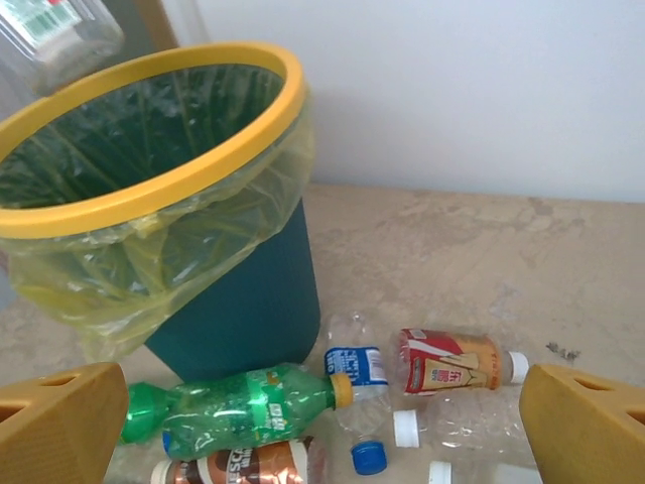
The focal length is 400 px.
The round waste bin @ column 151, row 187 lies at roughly 22.4 cm from the camera.
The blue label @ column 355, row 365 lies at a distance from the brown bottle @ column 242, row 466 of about 13.8 cm.
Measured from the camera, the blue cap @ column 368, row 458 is 35.1 cm away.
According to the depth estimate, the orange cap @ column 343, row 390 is 35.3 cm from the camera.
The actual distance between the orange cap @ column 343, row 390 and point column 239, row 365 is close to 10.9 cm.
